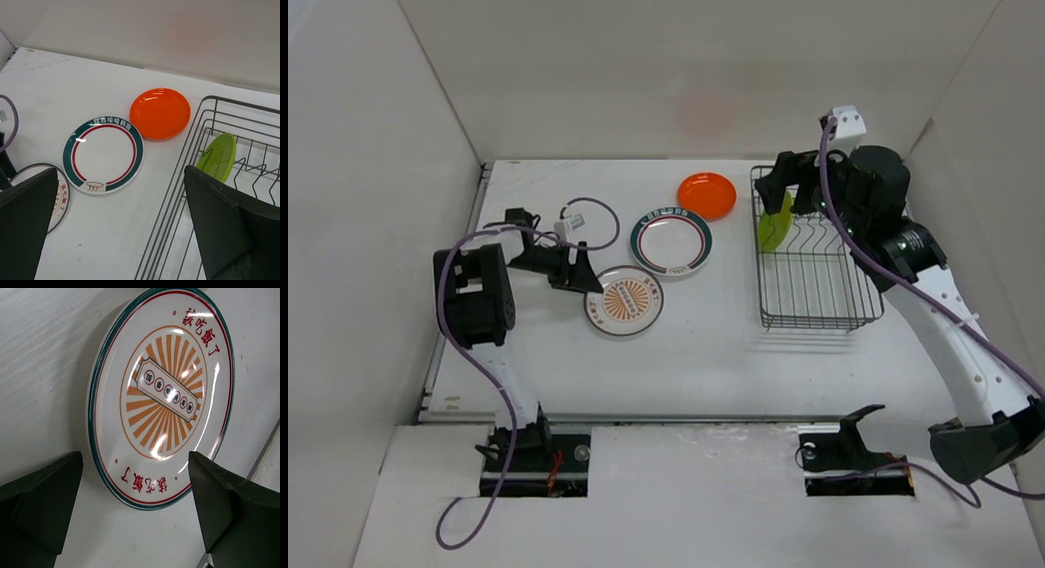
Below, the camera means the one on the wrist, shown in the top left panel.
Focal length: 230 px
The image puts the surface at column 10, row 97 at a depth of 69.7 centimeters.
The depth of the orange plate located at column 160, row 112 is 59.0 centimeters.
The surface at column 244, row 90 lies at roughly 59.4 centimeters from the camera.
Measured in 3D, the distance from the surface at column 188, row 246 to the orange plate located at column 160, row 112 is 31.3 centimeters.
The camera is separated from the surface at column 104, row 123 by 58.5 centimeters.
